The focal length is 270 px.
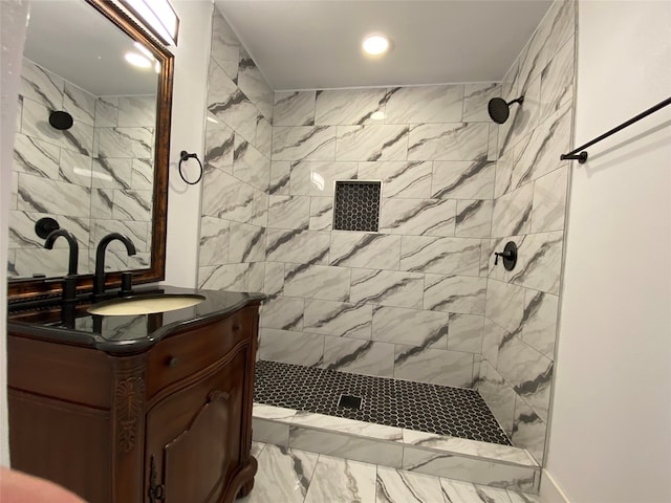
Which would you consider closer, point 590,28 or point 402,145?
point 590,28

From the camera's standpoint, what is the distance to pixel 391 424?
1.59 m

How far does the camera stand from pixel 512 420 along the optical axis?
61.3 inches

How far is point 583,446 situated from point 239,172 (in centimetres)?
224

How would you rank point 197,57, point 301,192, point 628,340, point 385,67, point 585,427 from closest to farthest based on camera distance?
1. point 628,340
2. point 585,427
3. point 197,57
4. point 385,67
5. point 301,192

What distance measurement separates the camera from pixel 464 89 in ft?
6.89

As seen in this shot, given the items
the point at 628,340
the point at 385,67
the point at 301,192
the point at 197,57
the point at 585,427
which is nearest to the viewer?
the point at 628,340

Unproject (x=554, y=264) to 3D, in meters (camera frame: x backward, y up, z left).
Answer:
(-1.29, -0.06, -1.04)

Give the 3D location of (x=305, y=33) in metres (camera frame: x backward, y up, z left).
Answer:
(-1.69, 1.36, 0.19)

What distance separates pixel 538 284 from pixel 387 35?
66.3 inches

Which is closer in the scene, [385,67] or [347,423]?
[347,423]

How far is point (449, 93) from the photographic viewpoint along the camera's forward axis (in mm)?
2117

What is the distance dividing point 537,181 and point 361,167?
1.21 meters

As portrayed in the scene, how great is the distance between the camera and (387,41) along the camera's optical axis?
171 cm

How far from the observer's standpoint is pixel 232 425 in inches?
41.1

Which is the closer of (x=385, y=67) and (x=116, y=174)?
(x=116, y=174)

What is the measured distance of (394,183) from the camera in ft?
7.21

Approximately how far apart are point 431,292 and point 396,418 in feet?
3.06

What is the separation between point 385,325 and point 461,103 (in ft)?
6.06

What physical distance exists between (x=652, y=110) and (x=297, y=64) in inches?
77.3

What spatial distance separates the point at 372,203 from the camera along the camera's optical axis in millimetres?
2262

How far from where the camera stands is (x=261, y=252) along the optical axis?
91.8 inches

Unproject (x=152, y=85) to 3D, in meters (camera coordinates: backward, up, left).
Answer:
(-1.18, 0.72, 0.80)
